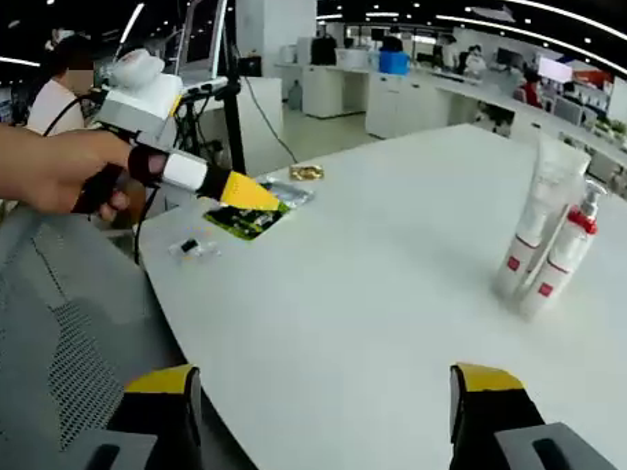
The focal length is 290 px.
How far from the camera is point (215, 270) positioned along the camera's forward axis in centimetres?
33.3

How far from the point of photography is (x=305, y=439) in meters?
0.18

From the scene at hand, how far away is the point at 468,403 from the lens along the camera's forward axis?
7.1 cm

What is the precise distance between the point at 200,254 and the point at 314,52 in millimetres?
3727

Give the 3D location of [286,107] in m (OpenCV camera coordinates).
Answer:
(-0.418, -1.940, 4.134)

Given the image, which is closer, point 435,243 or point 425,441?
point 425,441

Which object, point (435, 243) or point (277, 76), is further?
point (277, 76)

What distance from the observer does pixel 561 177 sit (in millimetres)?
208

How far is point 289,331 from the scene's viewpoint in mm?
264

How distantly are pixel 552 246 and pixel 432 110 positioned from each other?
2.63 m

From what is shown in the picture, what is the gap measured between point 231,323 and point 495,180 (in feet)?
1.96

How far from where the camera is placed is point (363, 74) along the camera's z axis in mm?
3430

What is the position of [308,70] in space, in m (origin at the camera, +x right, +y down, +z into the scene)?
(-0.079, -2.155, 3.385)

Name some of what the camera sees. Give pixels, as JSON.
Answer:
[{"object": "grey mesh chair", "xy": [35, 371]}]

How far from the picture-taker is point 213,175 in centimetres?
21.5

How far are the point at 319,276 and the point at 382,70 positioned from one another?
311.4cm

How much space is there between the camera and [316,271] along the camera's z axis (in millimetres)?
332

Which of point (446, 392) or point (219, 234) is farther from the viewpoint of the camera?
point (219, 234)
